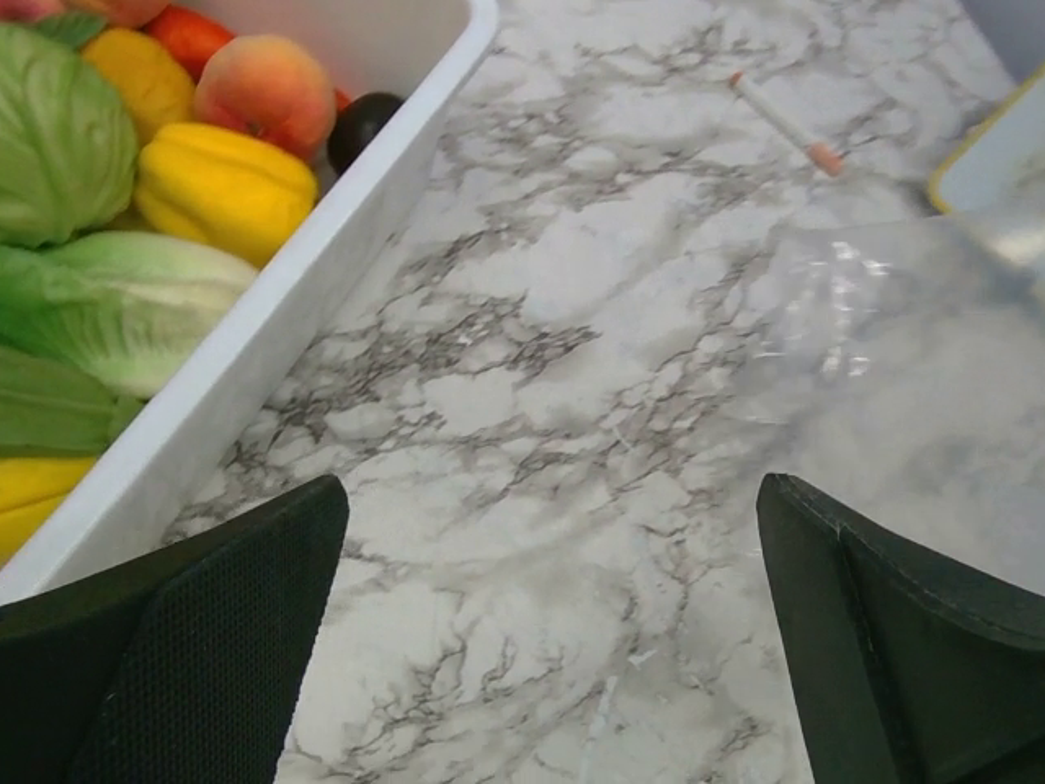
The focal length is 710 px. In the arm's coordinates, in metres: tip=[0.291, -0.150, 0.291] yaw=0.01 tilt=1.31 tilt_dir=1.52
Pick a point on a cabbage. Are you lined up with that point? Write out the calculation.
Cabbage: at (10, 123)
Going straight down, the gripper lands at: (443, 635)
Gap right in the picture ≈ -0.210 m
Gap up in the picture ≈ 0.189 m
Picture right, in the arm's axes = (cos(yaw), sin(yaw)) = (cos(0.01), sin(0.01)) = (1.000, 0.010)
Picture up, in the arm's axes = (-sin(yaw), cos(yaw)) = (-0.010, 1.000)
Move = gap right × picture right + gap up × picture up = -0.210 × (1.000, 0.010) + 0.189 × (-0.010, 1.000) = (-0.212, 0.187) m
New position = tip + move = (0.291, -0.150) + (-0.212, 0.187) = (0.079, 0.037) m
Length of the move = √((-0.212)² + 0.187²) = 0.283 m
Lined up (within 0.02 m)? 0.283 ≥ 0.02, so no
